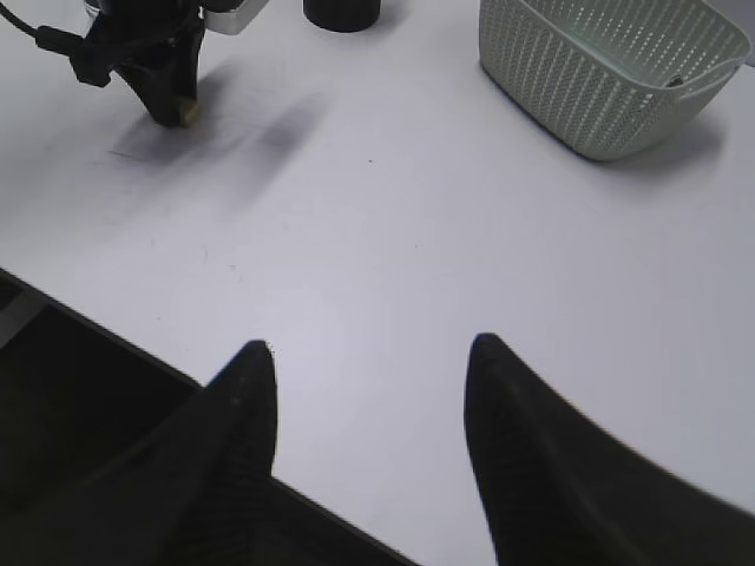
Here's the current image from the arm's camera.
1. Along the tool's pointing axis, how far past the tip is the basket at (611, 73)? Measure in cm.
Along the tool axis, the basket at (611, 73) sits beyond the tool tip by 33.6 centimetres.
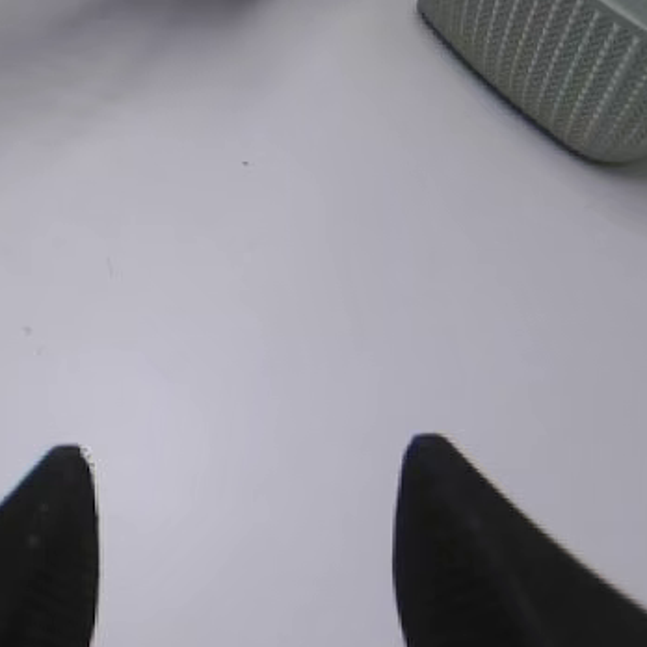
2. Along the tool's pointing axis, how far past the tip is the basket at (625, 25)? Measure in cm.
Along the tool axis, the basket at (625, 25) sits beyond the tool tip by 33.5 centimetres.
